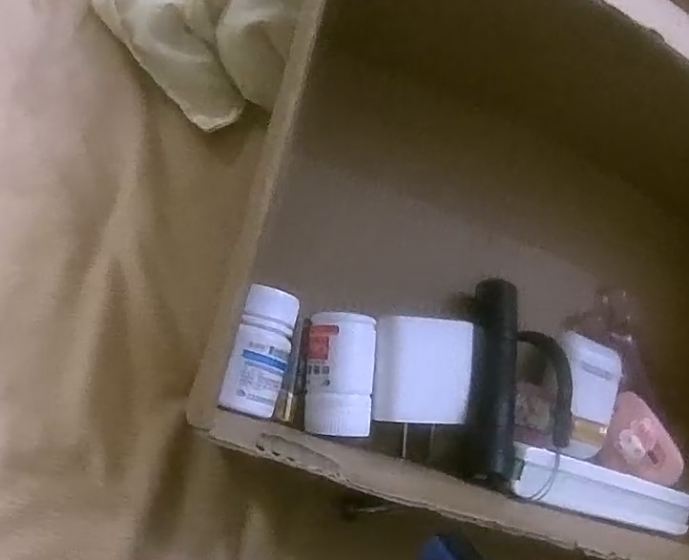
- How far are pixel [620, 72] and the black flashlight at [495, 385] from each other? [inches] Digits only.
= 5.6
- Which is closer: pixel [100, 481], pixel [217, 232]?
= pixel [100, 481]
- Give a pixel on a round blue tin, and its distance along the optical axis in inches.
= not in the image
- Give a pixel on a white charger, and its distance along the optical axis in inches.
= [424, 371], 9.1 inches
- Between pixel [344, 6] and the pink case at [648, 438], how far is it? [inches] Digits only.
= 9.3
